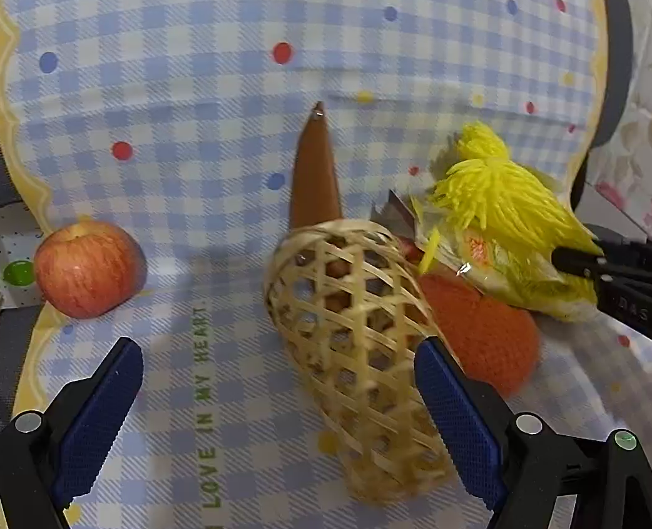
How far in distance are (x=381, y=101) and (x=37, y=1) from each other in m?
0.259

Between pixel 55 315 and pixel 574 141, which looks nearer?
pixel 55 315

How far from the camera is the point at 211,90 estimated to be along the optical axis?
0.221 metres

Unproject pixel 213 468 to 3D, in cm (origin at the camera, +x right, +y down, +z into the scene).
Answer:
(-5.7, 11.2, 18.3)

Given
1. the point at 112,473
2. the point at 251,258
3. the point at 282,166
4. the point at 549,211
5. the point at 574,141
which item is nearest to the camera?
the point at 112,473

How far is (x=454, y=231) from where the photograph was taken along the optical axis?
0.801 ft

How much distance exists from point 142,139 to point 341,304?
0.565 feet

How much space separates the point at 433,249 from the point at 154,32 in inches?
8.62

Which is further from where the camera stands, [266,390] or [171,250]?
[171,250]

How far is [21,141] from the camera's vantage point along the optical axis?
19.5cm

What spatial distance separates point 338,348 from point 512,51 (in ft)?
0.992

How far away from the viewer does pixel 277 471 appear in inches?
7.21

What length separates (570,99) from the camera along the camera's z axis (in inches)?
12.81

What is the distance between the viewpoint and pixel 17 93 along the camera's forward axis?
17.6 centimetres

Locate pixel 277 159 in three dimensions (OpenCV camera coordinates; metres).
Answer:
(-0.034, -0.076, 0.272)

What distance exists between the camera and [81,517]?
0.146 meters

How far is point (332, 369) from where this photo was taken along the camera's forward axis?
16.6cm

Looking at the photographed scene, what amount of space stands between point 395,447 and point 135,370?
0.322 ft

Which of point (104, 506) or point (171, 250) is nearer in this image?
point (104, 506)

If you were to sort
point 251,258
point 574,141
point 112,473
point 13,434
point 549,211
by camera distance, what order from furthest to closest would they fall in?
point 574,141, point 251,258, point 549,211, point 112,473, point 13,434

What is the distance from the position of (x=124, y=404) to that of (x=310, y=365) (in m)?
0.101

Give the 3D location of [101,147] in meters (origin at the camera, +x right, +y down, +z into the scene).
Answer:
(-0.152, -0.079, 0.222)

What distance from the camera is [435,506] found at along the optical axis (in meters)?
0.172
